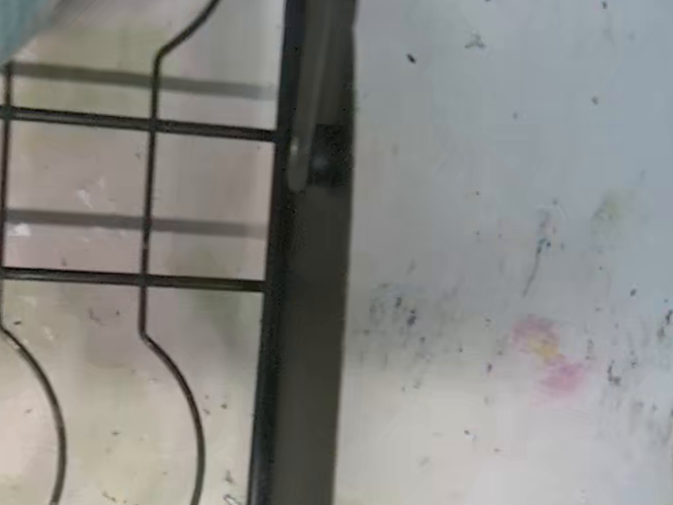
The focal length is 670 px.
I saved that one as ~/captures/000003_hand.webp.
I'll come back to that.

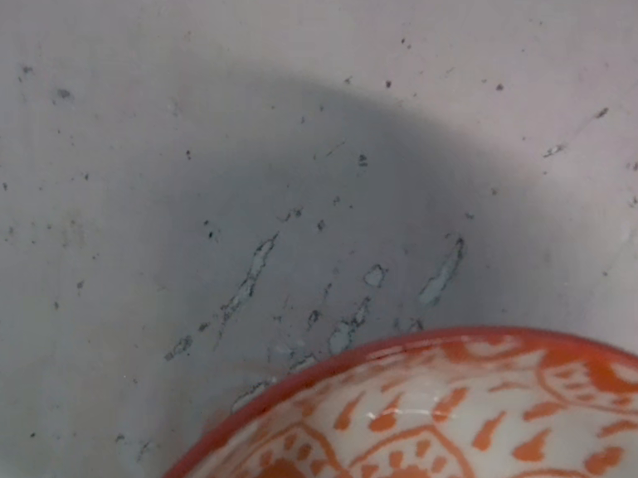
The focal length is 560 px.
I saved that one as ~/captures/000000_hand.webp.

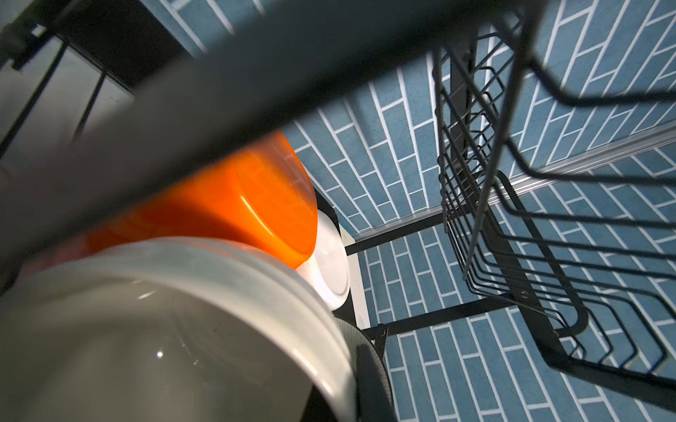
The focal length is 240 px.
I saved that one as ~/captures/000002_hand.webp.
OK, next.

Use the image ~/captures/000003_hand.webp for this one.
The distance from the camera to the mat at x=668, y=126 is 9.6 inches.
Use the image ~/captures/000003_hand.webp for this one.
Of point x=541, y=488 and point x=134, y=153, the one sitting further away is point x=541, y=488.
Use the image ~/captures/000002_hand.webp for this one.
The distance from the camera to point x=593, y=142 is 20.7 inches.
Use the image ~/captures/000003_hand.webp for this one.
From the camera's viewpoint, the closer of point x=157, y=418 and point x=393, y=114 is point x=157, y=418.
